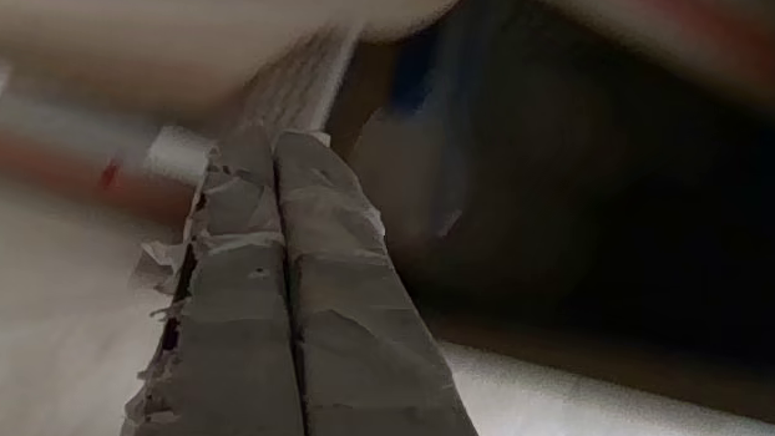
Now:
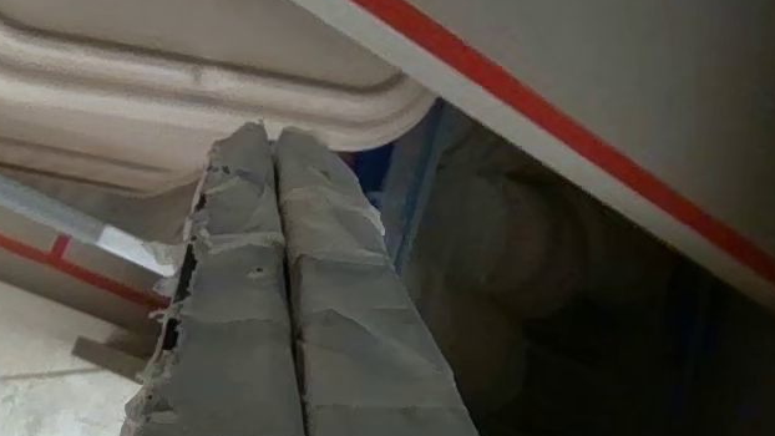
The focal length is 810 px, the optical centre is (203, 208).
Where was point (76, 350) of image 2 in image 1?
[137, 272]
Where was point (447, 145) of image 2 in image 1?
[494, 27]
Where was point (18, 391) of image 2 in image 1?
[86, 313]
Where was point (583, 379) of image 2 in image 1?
[652, 255]
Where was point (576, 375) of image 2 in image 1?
[644, 251]
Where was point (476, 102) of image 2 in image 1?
out of view
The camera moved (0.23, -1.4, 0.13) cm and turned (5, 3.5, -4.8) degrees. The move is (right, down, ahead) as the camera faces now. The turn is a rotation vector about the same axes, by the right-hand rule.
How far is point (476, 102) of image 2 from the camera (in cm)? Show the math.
In image 1: out of view, so can't triangulate
Depth by eye ≈ 24.2 cm
